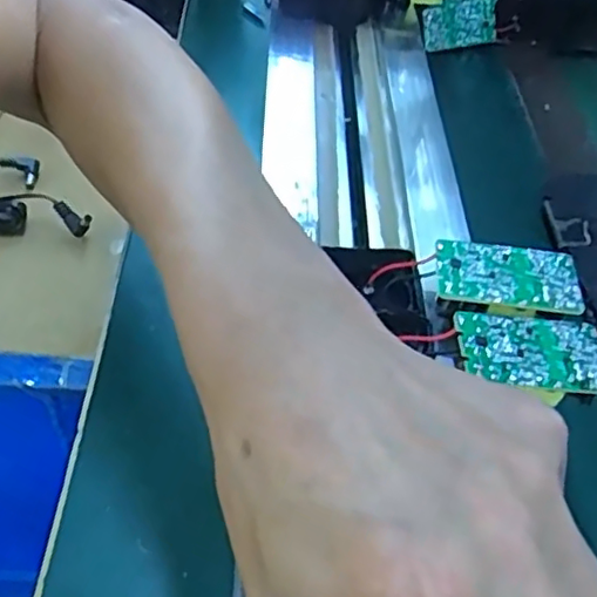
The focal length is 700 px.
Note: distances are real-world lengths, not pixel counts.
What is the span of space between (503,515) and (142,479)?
0.751ft

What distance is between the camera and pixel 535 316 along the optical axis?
298 mm

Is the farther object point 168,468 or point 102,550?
point 168,468

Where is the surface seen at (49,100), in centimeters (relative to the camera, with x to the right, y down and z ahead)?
(-10.9, -8.7, 31.1)

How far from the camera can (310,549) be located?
6.47 inches

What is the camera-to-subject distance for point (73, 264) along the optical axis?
455 millimetres

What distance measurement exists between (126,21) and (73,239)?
7.38 inches

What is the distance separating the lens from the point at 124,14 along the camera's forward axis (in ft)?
1.033

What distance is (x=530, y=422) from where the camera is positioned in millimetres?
182

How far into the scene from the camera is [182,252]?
8.78 inches

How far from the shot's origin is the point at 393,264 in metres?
0.329

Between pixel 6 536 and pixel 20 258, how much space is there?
9.80 inches

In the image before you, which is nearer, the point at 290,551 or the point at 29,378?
the point at 290,551

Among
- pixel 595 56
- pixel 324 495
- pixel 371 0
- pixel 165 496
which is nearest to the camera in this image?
pixel 324 495

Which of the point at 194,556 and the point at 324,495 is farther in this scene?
the point at 194,556

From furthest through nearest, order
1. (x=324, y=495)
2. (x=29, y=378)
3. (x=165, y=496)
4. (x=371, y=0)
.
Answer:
(x=371, y=0), (x=29, y=378), (x=165, y=496), (x=324, y=495)

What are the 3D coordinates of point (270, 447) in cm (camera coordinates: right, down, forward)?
(-0.7, 3.8, 18.1)

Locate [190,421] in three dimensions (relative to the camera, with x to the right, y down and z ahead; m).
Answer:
(-0.057, 0.065, 0.375)

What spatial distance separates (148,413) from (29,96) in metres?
0.169

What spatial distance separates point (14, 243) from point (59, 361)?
0.357ft

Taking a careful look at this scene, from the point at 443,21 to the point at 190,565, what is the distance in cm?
49.3

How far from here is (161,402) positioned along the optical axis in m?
0.384

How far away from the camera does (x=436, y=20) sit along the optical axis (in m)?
0.604
